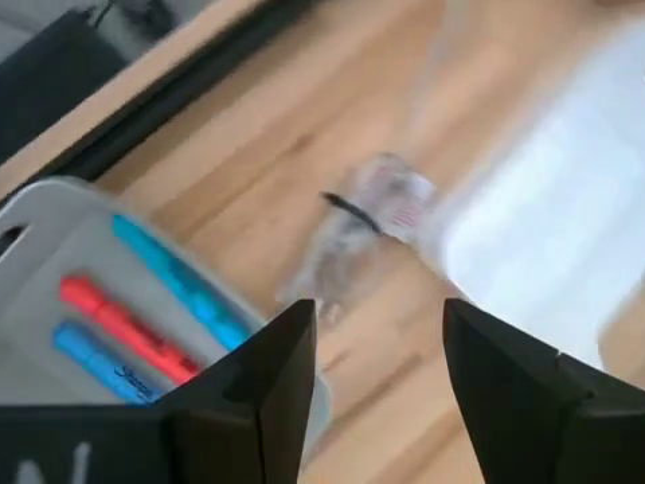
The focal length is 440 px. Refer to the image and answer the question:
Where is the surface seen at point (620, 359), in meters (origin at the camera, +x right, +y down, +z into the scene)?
(0.245, 0.097, 0.343)

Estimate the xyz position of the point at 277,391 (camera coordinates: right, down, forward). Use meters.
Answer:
(-0.007, 0.023, 0.067)

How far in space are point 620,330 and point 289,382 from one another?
0.37 metres

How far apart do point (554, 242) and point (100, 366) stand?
29.6 cm

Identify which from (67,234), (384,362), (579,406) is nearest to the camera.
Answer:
(579,406)

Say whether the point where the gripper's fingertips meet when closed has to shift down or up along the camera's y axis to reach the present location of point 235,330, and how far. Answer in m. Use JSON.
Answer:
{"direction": "down", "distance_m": 0.037}

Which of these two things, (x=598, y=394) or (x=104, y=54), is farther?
(x=104, y=54)

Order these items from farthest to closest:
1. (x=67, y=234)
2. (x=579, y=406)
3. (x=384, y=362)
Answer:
(x=384, y=362) > (x=67, y=234) > (x=579, y=406)

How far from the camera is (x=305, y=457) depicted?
32.0cm

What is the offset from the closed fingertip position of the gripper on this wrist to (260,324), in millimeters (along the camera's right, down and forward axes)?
(-57, 35, 186)

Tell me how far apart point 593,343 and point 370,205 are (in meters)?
0.17

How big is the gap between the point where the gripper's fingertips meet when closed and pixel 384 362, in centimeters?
22.6

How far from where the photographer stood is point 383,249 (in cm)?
30.7

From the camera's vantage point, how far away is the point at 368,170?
0.940 feet

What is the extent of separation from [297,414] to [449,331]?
0.04 m

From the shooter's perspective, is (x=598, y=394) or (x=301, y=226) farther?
(x=301, y=226)

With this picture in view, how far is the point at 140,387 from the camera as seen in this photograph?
0.29 metres

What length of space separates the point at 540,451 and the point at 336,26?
29.4 cm

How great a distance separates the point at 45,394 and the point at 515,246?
1.005ft

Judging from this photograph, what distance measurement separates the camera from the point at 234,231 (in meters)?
0.30

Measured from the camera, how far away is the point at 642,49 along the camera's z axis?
239 millimetres

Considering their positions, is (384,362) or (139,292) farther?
(384,362)

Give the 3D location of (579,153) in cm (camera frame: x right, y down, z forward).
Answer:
(15.1, -5.2, 24.7)

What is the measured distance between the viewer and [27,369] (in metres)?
0.28

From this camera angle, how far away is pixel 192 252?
29.8 centimetres

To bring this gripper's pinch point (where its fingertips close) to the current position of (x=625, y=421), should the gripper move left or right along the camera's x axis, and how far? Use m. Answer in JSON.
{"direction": "right", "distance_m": 0.018}

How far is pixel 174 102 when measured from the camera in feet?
0.92
